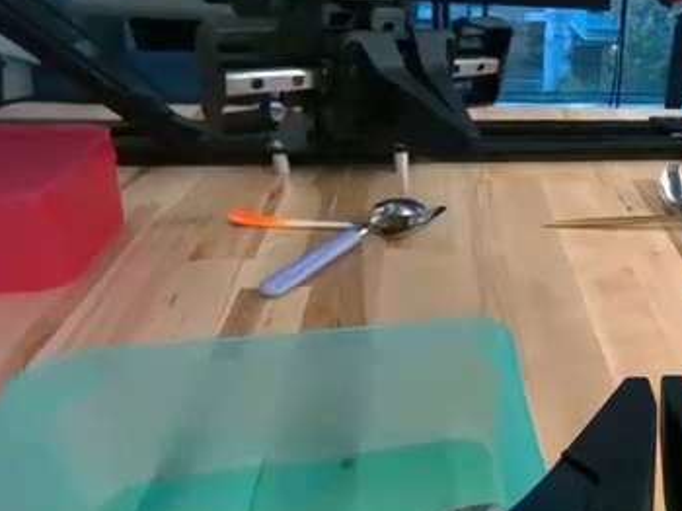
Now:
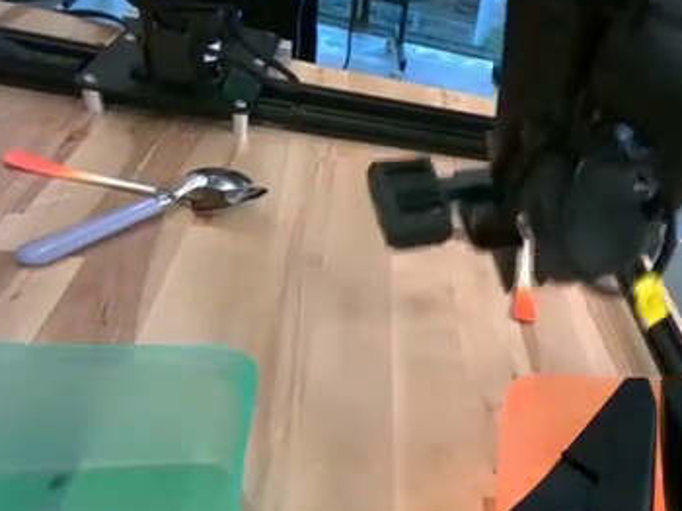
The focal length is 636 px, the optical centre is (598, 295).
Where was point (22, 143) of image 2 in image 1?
[238, 205]
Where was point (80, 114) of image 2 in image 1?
[273, 176]
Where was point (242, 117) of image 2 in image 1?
[403, 156]
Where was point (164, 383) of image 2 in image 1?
[428, 357]
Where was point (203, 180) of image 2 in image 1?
[386, 210]
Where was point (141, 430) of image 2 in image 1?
[409, 408]
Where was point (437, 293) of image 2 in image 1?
[618, 274]
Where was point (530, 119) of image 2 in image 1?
moved
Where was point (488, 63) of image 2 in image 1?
[567, 105]
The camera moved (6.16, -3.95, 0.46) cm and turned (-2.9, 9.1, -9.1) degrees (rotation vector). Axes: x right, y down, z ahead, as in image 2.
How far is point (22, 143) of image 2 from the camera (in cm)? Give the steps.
Match in image 1: (238, 205)
Lens distortion: too large to triangulate
Estimated depth ≈ 45.3 cm
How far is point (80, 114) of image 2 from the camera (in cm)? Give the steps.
Match in image 1: (273, 176)
Lens distortion: too large to triangulate
Estimated depth ≈ 50.4 cm
